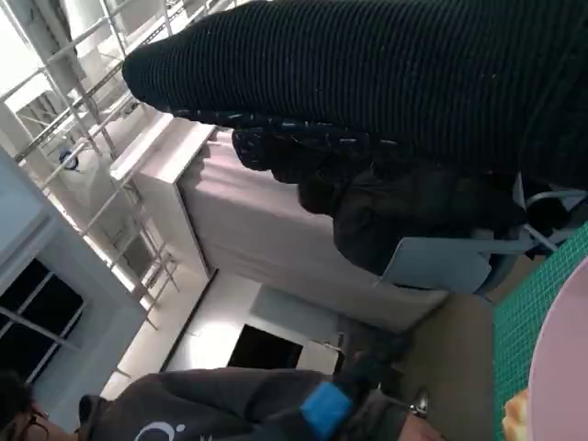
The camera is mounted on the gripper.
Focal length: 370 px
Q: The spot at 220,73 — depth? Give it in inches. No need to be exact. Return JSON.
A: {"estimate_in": 3}
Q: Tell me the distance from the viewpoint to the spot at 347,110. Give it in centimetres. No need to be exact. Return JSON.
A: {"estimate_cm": 7}
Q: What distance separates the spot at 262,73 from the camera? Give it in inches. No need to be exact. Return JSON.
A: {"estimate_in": 3}
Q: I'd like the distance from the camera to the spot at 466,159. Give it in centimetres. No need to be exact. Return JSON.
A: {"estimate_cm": 6}
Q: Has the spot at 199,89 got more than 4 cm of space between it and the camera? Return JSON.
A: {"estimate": true}
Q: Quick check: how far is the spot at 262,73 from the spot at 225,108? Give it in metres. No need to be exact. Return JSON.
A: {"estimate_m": 0.01}
